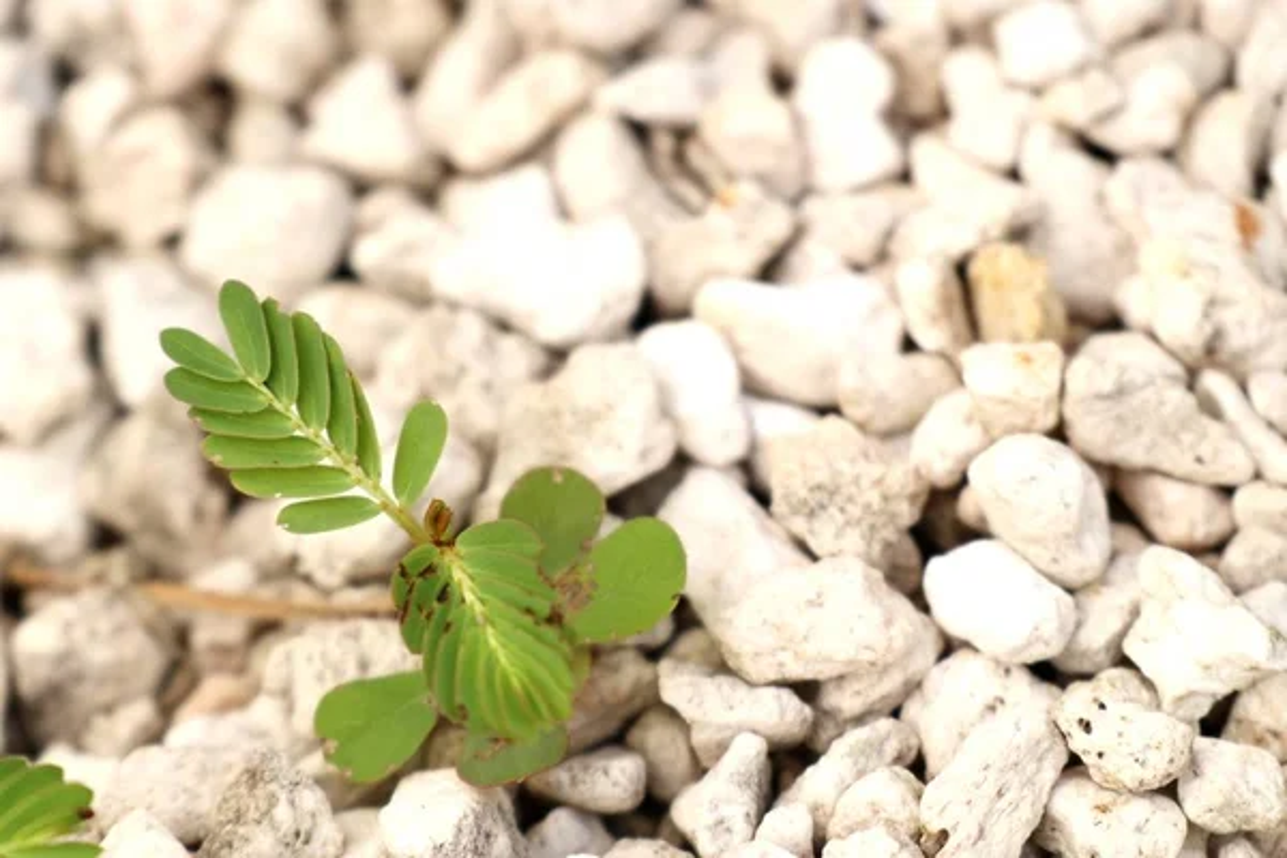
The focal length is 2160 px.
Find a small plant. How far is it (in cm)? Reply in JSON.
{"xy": [449, 582], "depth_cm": 16.3}
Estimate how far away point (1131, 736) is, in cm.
16.2
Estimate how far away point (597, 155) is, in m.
0.21
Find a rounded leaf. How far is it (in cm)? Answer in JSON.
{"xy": [631, 582], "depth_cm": 17.2}
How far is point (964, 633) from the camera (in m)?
0.17
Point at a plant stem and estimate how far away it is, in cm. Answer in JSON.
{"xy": [350, 470], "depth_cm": 16.6}
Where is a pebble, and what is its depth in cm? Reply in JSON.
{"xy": [801, 324], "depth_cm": 19.5}
